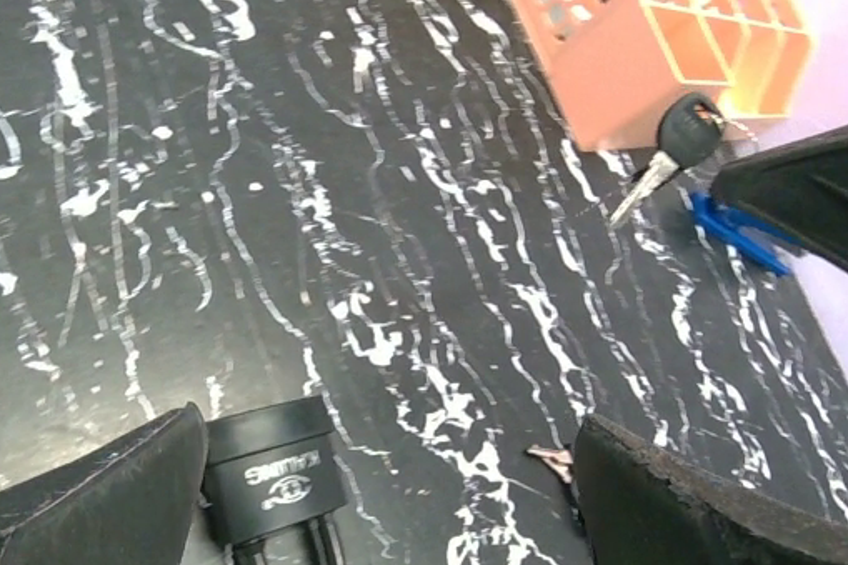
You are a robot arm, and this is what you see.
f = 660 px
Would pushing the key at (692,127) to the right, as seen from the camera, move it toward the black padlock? no
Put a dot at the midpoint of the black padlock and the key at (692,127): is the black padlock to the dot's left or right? left
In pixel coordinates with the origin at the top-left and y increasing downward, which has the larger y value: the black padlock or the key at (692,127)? the black padlock
